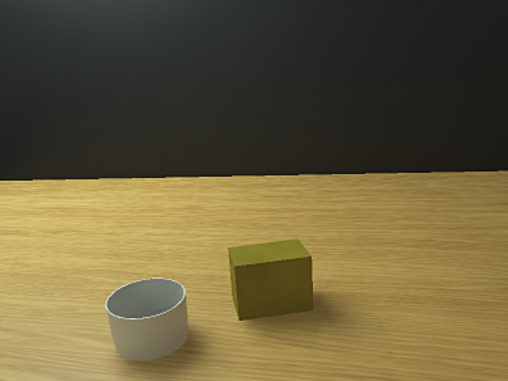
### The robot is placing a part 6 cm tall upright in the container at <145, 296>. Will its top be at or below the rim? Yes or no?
No

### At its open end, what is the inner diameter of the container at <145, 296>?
~7 cm

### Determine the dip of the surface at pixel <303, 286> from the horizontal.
~90°

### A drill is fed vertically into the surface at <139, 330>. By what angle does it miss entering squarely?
~89°

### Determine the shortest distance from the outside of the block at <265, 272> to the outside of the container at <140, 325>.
~5 cm

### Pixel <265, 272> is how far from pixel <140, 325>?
~12 cm

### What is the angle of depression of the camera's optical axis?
~16°

